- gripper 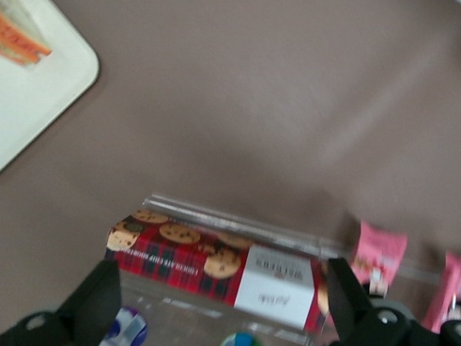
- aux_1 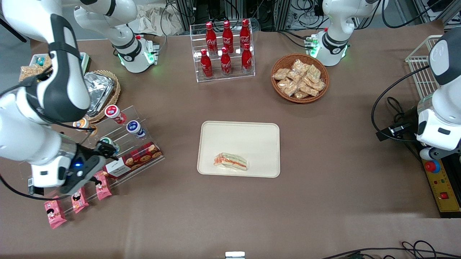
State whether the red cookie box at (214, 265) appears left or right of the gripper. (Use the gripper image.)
left
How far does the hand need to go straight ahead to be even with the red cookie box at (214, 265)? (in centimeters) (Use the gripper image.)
19.7
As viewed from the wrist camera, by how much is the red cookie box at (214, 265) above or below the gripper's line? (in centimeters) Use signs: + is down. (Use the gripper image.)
10.0
